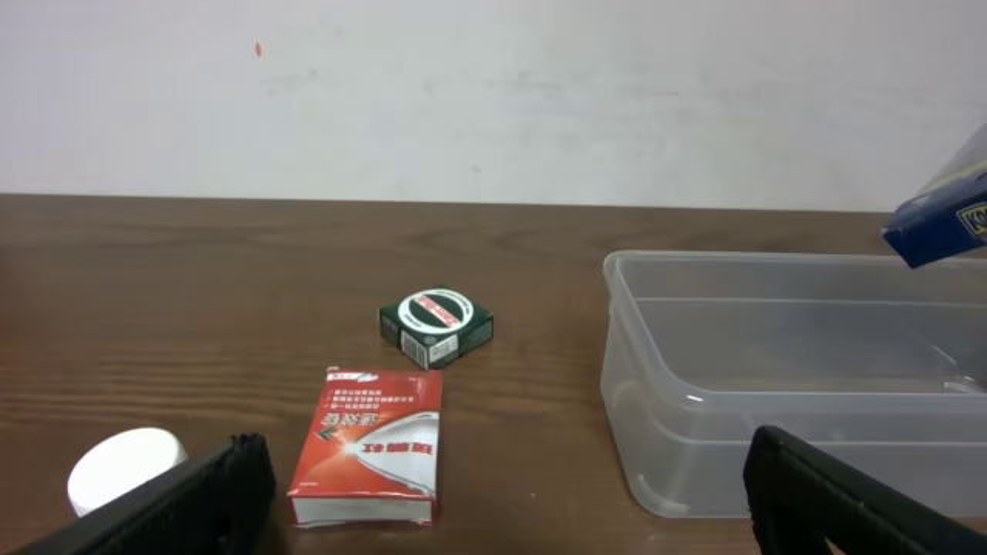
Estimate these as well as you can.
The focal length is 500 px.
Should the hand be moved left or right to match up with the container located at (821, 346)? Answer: Right.
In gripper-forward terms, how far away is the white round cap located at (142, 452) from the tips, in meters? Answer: 0.052 m.
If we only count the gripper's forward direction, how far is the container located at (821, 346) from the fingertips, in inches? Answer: 8.7 in.
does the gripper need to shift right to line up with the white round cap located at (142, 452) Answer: No.
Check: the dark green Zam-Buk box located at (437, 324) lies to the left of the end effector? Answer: Yes.
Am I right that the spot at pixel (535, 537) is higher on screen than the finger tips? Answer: No.
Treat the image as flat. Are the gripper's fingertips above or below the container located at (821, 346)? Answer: Below.
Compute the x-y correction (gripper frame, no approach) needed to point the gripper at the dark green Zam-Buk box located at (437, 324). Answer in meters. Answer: Left: 0.044 m, then down: 0.117 m.
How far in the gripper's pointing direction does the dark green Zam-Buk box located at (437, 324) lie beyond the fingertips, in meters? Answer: 0.240 m.
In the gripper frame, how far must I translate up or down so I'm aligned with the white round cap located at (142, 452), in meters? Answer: Down: 0.052 m.
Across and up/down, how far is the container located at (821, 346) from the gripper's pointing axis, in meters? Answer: Right: 0.226 m, then down: 0.123 m.
